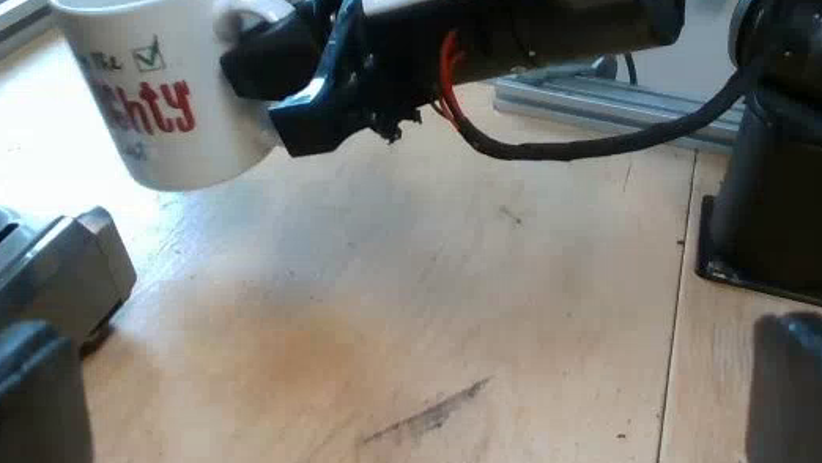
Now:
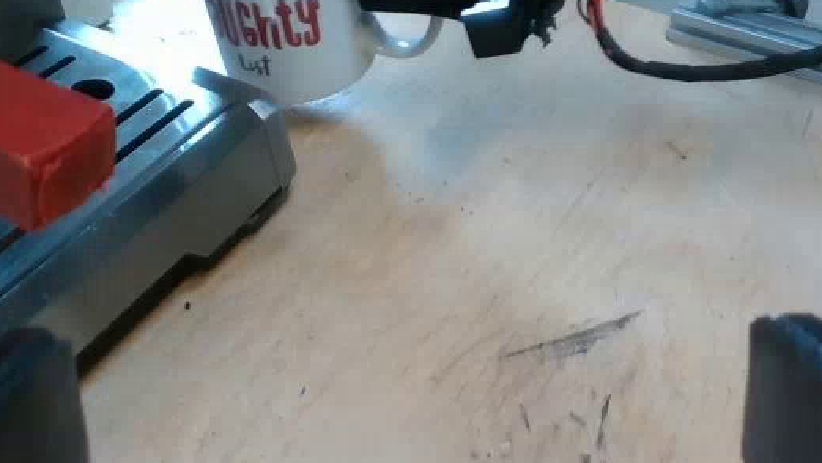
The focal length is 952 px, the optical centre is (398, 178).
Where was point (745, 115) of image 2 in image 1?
[571, 175]
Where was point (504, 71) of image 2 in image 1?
[341, 159]
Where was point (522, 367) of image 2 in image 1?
[379, 451]
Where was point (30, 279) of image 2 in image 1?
out of view
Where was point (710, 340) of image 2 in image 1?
[556, 398]
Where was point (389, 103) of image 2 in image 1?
[231, 199]
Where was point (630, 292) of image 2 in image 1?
[478, 360]
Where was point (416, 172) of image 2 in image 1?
[262, 266]
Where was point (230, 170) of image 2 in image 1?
[63, 291]
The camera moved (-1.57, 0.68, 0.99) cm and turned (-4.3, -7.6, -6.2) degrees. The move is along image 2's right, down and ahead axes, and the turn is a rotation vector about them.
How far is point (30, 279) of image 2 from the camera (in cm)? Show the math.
Same point in image 1: out of view, so can't triangulate
Depth by eye ≈ 32.1 cm
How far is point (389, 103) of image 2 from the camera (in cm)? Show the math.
Same point in image 1: (231, 199)
Lens distortion: small
Corrected for the turn = (231, 199) rotated by (4.3, 7.6, 6.2) degrees = (361, 117)
Parallax in x = 361 − 389 = -28 px
Pixels from centre = 361 − 398 = -37 px
Depth = (focal length × move right − pixels from centre × move ahead) ÷ parallax = (952 × (-1.57) − (-37) × 0.99) ÷ (-28) = (-1494.64 − (-36.63)) ÷ (-28) = -1458.01 ÷ (-28) = 52.1 cm
